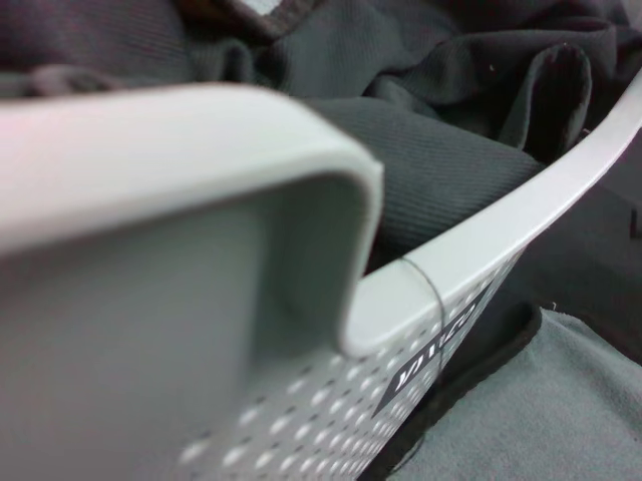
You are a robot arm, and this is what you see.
(1) Is the towel near (542, 411) located more distant from the camera compared to the box near (469, 246)? (yes/no)
Solution: Yes
(2) I want to know how far the box near (469, 246) is from the towel near (542, 411).
Solution: 218 millimeters
(3) Is point (628, 56) more in the foreground than point (317, 286)? (yes/no)
Solution: No
(4) What's the depth to point (395, 296)?
Solution: 86 millimeters
(5) At what distance from the camera does point (477, 221) appear?
Solution: 112 millimeters
(6) Out of point (332, 103) and point (633, 66), which one is the farther away?
Solution: Point (633, 66)
(7) Under 200 millimeters from the camera, point (370, 371)? (yes/no)
Solution: Yes
